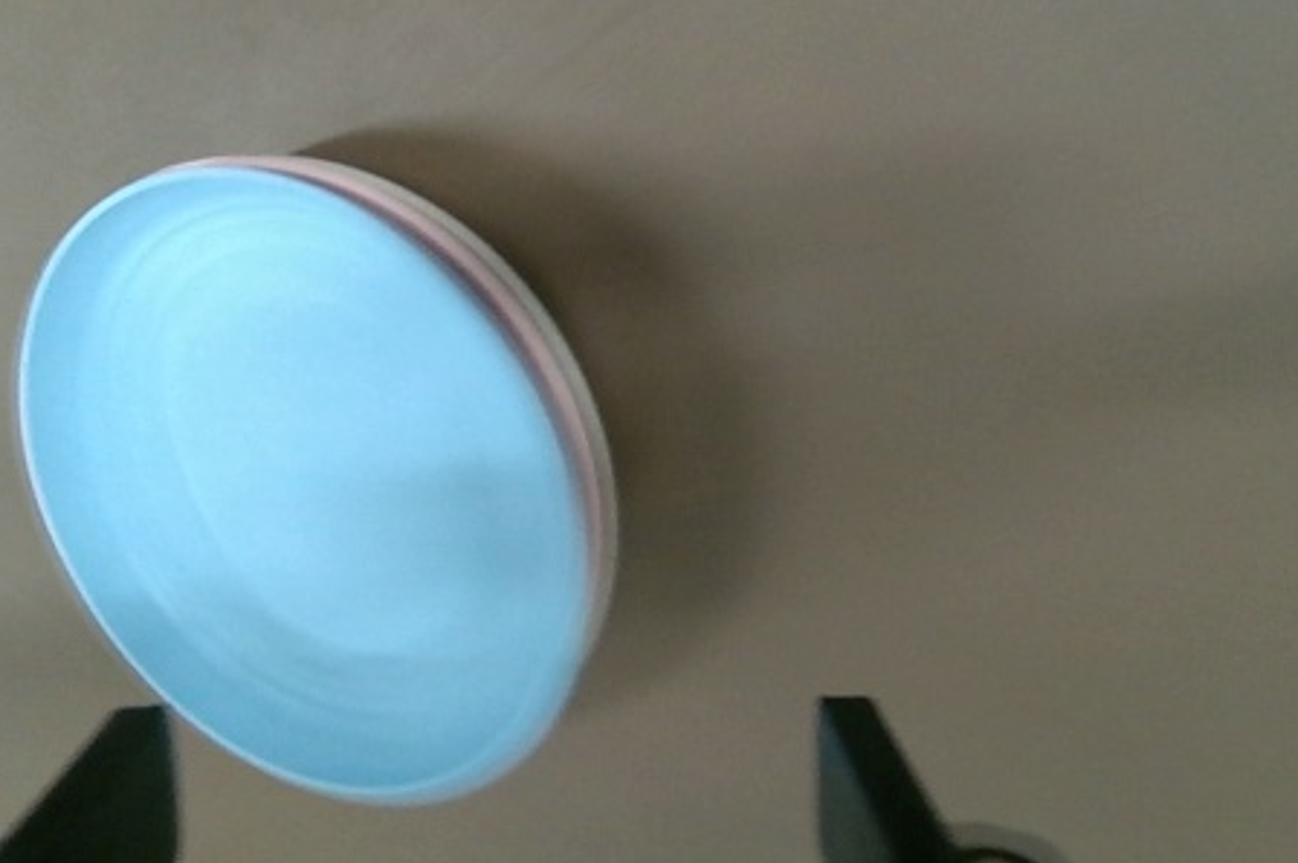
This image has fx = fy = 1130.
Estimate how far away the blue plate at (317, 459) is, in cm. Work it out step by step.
Physical size ≈ 18.9 cm
Edge pixels: (132, 185), (515, 759)
Apparent size = √((515 − 132)² + (759 − 185)²) = 690 px
Distance from the camera = focal length × physical size / apparent size = 1130 × 18.9 / 690 = 31.0 cm
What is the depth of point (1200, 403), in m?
0.265
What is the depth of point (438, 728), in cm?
32.8
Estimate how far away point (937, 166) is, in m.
0.272
